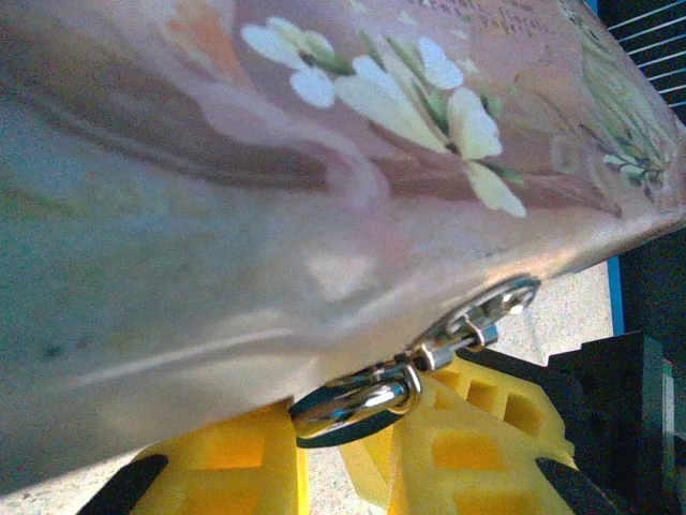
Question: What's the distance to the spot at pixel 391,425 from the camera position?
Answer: 0.08 m

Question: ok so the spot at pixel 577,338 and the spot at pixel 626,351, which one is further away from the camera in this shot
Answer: The spot at pixel 577,338

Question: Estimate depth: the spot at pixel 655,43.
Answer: 0.49 m

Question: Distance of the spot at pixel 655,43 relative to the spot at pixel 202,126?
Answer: 0.64 m

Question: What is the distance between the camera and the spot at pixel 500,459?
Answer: 0.06 m

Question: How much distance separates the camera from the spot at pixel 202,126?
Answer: 0.05 m

